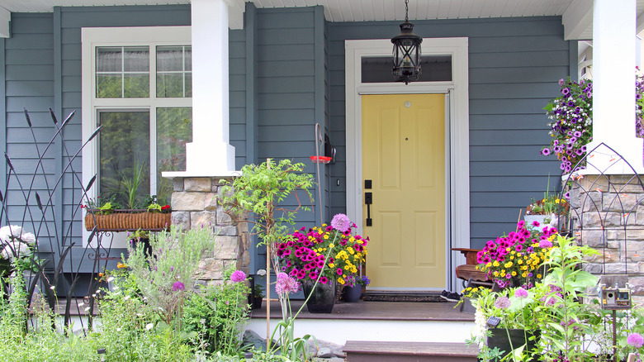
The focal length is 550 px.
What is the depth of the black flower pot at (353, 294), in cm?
427.0
